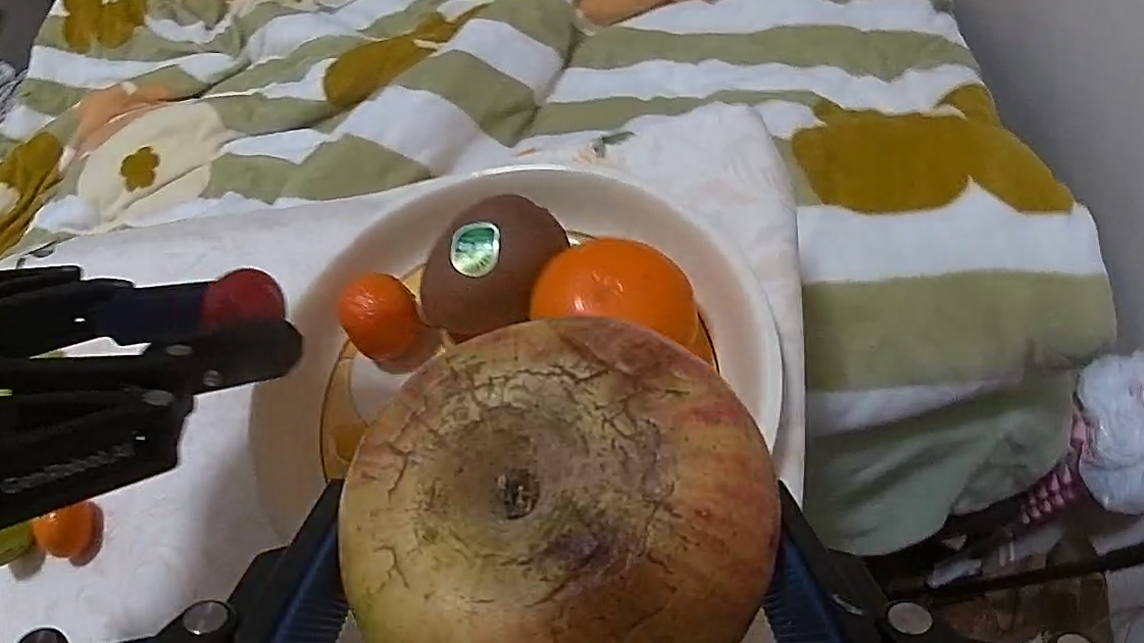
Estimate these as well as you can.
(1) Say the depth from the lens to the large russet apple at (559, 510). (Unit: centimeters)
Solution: 7.7
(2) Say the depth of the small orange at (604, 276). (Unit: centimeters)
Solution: 21.1
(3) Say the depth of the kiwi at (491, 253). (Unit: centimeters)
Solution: 23.0
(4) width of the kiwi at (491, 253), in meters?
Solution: 0.043
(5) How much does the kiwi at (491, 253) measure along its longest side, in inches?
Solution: 2.4
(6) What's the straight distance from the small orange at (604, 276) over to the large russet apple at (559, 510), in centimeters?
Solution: 14.1
